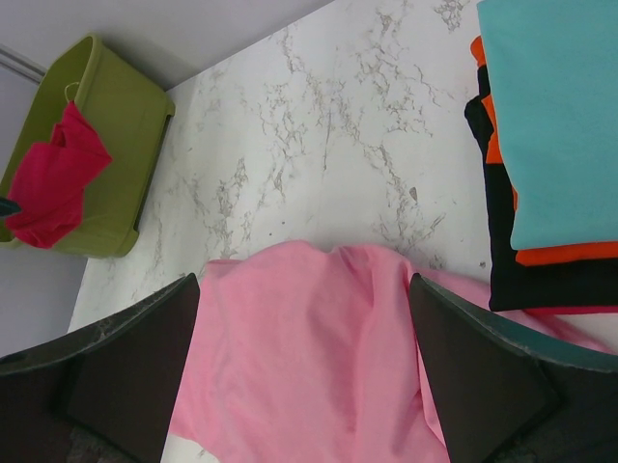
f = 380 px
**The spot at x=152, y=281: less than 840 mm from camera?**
yes

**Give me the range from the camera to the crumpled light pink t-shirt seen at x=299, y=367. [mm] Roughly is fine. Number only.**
331

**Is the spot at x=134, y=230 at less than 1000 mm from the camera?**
yes

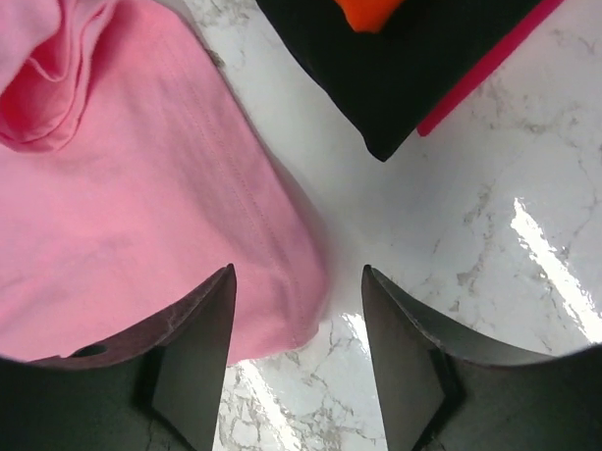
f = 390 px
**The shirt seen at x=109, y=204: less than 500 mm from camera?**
yes

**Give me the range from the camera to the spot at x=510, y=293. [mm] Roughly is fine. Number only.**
146

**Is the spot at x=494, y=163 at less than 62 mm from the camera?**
no

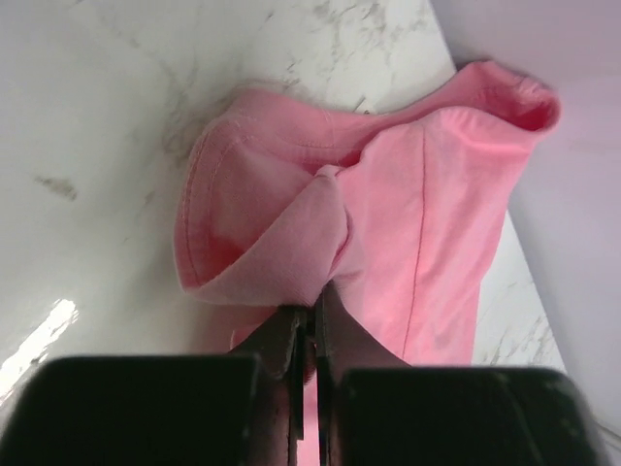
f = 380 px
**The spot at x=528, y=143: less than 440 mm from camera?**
yes

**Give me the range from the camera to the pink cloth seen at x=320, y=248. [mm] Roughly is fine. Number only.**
130

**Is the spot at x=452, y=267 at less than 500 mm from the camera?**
yes

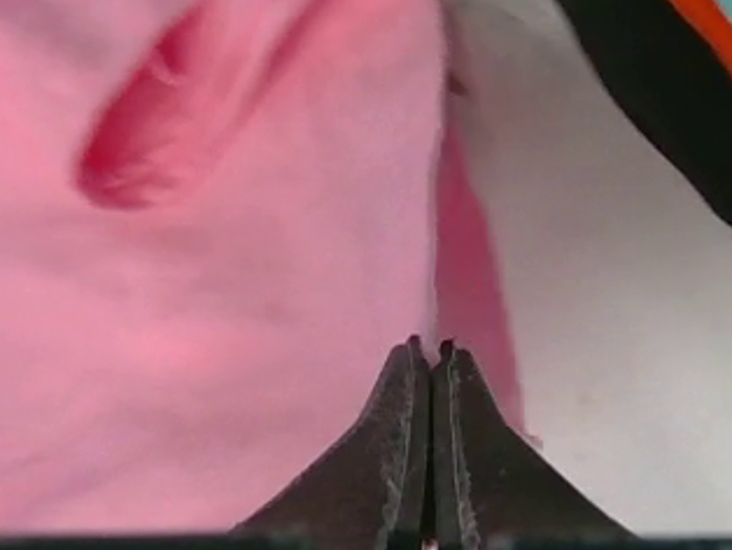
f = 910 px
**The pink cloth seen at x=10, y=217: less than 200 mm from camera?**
no

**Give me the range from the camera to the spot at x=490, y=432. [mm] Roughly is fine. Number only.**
105

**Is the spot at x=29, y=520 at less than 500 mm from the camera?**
yes

